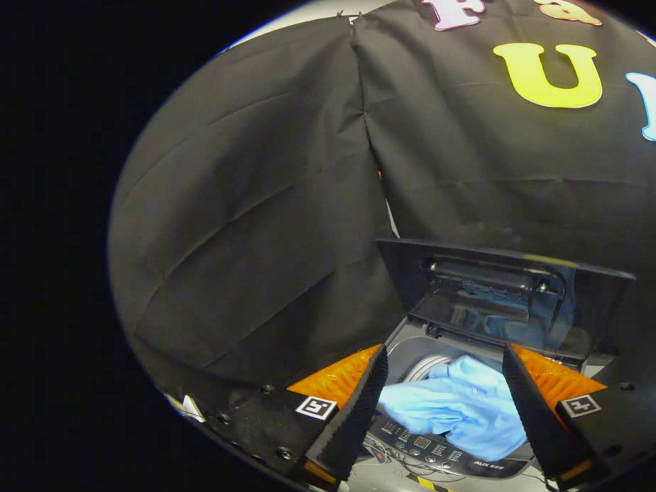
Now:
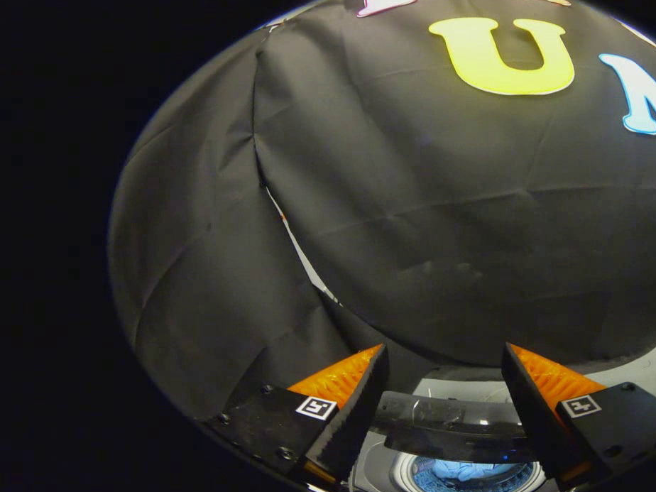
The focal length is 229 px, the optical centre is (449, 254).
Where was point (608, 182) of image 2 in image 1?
[622, 178]
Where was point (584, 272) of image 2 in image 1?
[599, 248]
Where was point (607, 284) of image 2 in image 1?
[618, 264]
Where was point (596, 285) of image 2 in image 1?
[609, 263]
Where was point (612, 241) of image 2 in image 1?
[623, 226]
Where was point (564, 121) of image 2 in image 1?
[589, 130]
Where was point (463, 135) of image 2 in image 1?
[517, 135]
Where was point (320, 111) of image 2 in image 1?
[418, 104]
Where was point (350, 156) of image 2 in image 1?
[439, 139]
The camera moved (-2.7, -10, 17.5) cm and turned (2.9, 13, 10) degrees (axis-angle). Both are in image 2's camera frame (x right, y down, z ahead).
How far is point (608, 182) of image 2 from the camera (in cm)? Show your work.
In image 1: (622, 178)
Lens distortion: too large to triangulate
Depth by eye ≈ 35.5 cm
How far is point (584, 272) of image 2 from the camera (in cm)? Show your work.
In image 1: (599, 248)
Lens distortion: too large to triangulate
Depth by eye ≈ 46.5 cm
